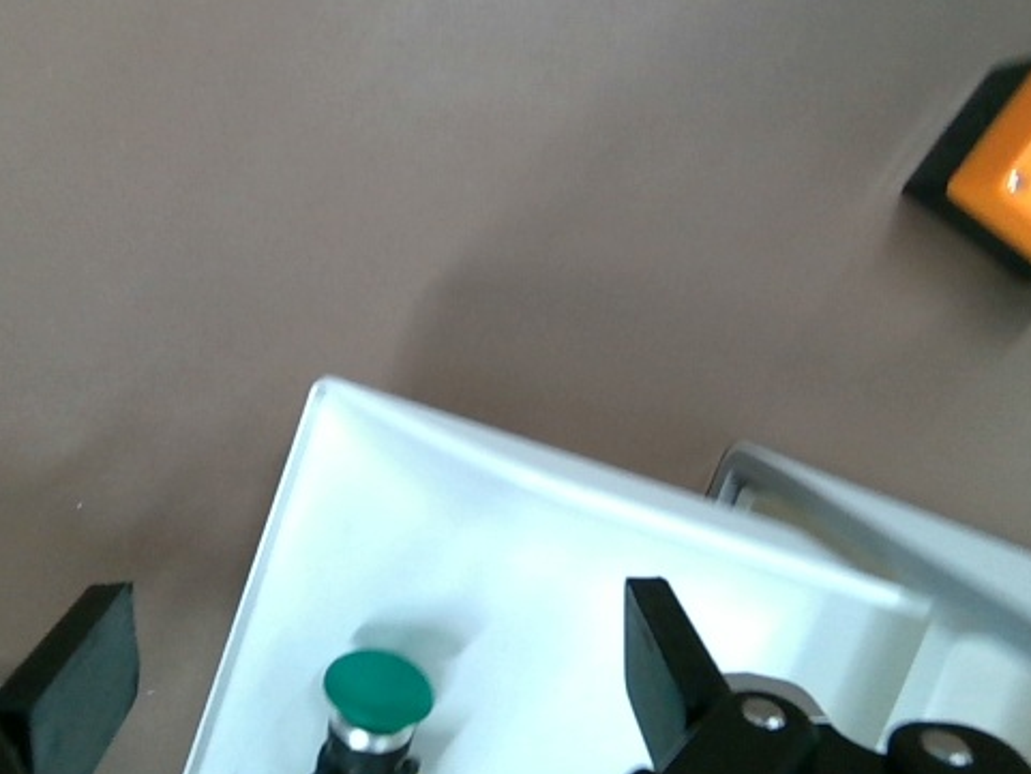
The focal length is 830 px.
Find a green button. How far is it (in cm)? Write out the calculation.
Pixel: (378, 691)
Opposite edges: (345, 657), (412, 724)
Size in the image = sqrt((412 - 345)^2 + (724 - 657)^2) = 95 px
True size ≈ 3.3 cm
Depth = focal length * true size / size in the image = 830 * 3.3 / 95 = 28.8 cm
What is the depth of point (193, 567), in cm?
38.4
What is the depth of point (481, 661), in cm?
30.7
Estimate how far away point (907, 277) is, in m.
0.380
